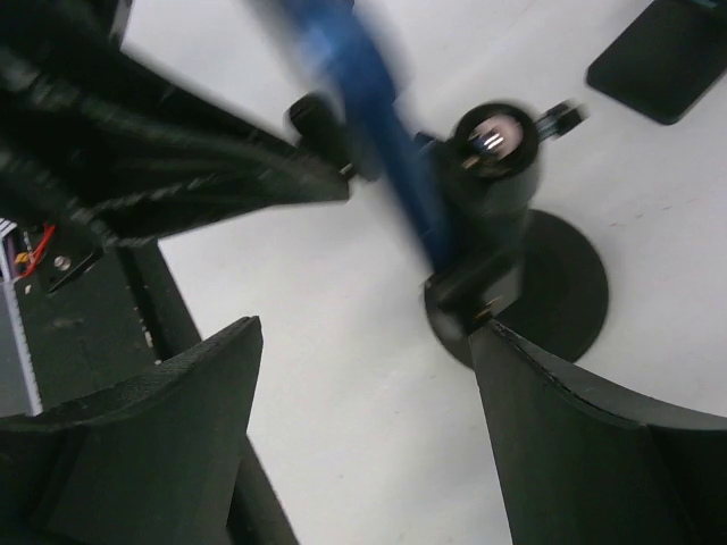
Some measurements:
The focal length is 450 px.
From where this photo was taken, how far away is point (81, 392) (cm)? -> Looks like 37.5 cm.
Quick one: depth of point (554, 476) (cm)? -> 8.2 cm.
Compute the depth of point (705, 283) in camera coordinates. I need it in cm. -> Around 25.4 cm.
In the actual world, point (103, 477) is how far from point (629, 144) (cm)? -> 33.3 cm
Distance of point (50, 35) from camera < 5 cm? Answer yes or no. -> no
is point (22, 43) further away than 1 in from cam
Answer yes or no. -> yes
